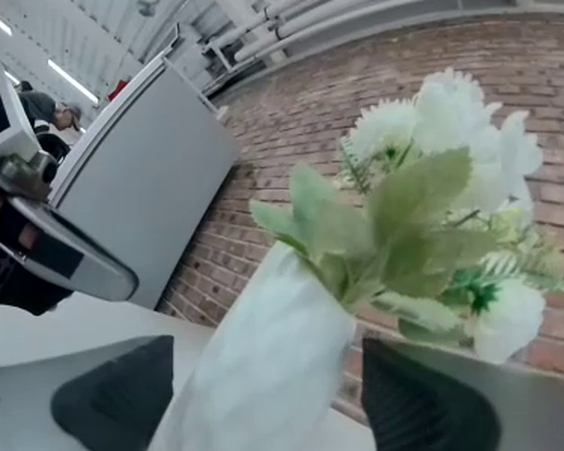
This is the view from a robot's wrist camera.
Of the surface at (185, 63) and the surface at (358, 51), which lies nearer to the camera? surface at (358, 51)
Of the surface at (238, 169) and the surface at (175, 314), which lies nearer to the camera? surface at (175, 314)
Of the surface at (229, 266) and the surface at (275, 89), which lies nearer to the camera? surface at (229, 266)
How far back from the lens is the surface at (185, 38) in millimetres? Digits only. 1633
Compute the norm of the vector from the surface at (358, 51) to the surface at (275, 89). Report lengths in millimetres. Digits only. 576
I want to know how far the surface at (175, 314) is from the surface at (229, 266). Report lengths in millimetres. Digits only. 314
